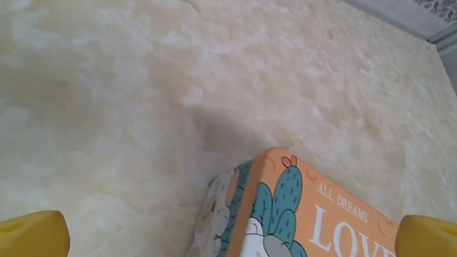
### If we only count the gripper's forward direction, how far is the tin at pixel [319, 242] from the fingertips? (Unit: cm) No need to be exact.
8 centimeters

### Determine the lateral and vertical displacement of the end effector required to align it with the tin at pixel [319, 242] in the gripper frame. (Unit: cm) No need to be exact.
5 centimeters to the right and 9 centimeters down

